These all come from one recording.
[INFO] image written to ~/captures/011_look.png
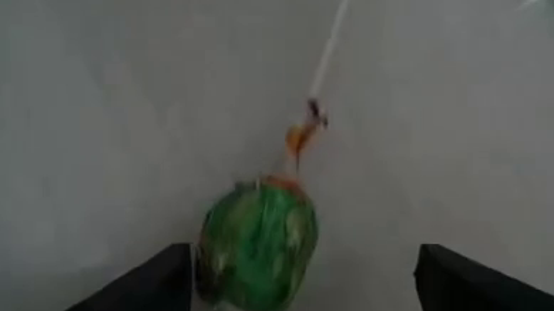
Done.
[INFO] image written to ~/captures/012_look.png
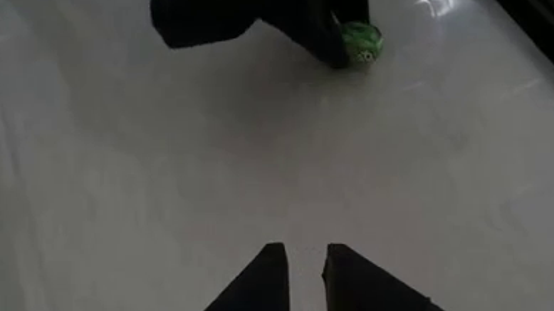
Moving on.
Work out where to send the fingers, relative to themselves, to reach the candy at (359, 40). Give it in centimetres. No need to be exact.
Go 5 centimeters to the right, 4 centimeters up and 20 centimeters forward.
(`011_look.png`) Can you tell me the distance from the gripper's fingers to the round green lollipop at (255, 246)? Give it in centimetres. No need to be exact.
2 centimeters in a straight line.
